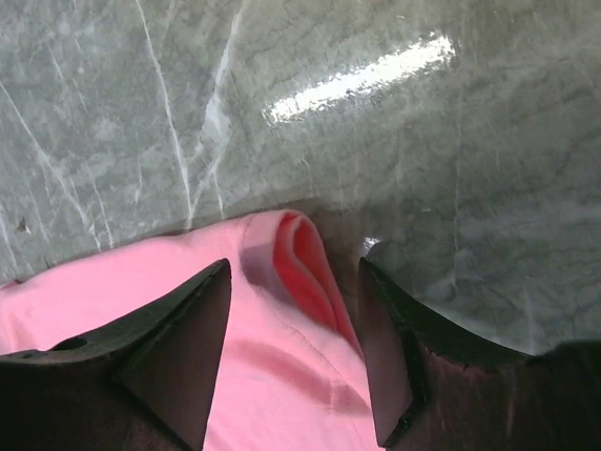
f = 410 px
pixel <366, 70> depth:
4.8 in
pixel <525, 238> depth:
4.5 in
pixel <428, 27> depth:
4.2 in
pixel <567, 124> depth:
3.9 in
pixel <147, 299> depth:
9.3 in
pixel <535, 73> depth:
3.9 in
